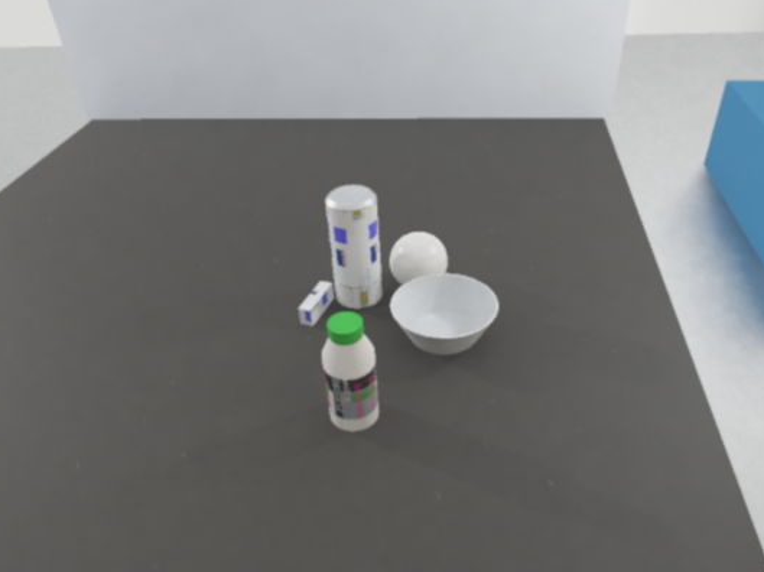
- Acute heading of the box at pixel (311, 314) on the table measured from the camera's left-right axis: 68 degrees
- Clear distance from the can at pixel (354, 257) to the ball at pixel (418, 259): 0.015 m
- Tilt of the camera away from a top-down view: 55 degrees
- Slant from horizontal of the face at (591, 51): 90 degrees
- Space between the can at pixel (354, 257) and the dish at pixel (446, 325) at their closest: 0.034 m
